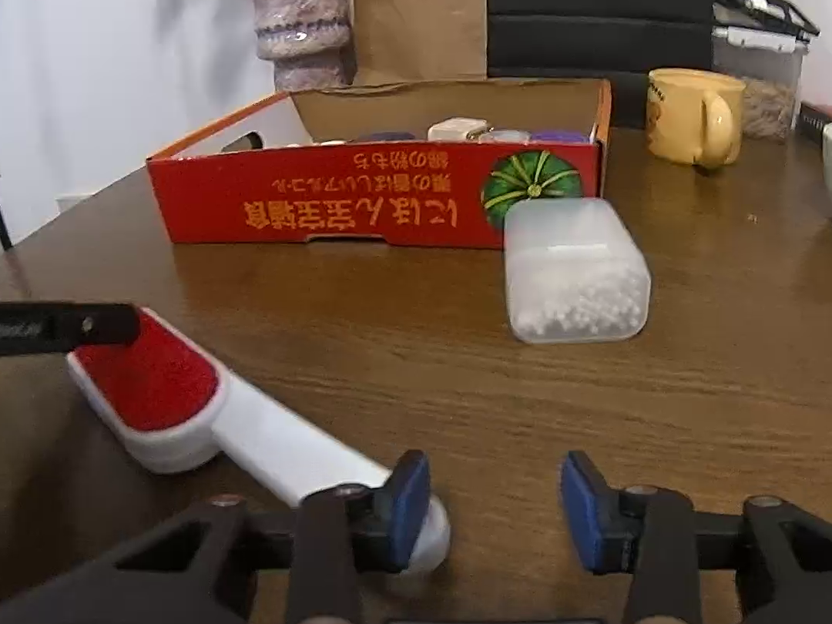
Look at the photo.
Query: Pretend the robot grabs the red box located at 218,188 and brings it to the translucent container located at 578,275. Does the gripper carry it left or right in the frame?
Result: right
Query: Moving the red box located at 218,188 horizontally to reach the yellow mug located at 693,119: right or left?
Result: right
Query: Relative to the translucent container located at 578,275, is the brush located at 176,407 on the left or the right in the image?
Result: left
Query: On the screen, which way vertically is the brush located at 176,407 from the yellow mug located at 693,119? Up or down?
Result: down
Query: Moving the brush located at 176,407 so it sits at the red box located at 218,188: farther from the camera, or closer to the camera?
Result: farther
